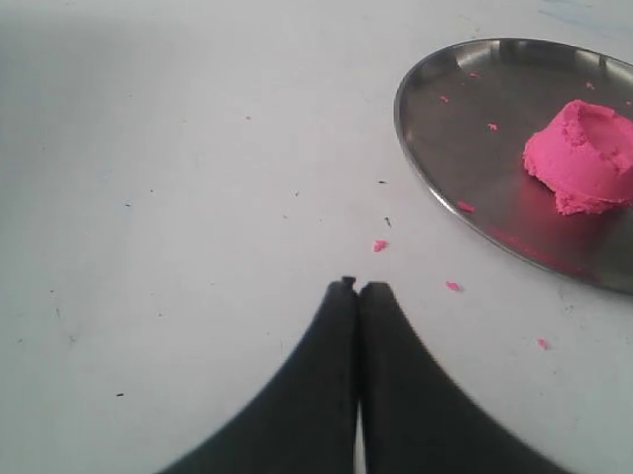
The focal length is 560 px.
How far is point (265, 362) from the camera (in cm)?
24.5
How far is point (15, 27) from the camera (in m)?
0.420
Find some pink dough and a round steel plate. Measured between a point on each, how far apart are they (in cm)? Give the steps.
Pink dough: pixel (592, 154), depth ≈ 33.5 cm
Round steel plate: pixel (472, 102), depth ≈ 42.7 cm
Difference across the image ≈ 6.6 cm
Depth difference = 42.7 - 33.5 = 9.2 cm
Distance = sqrt(difference across the image^2 + depth difference^2) = sqrt(6.6^2 + 9.2^2) = 11.3 cm
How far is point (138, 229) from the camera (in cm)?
29.1
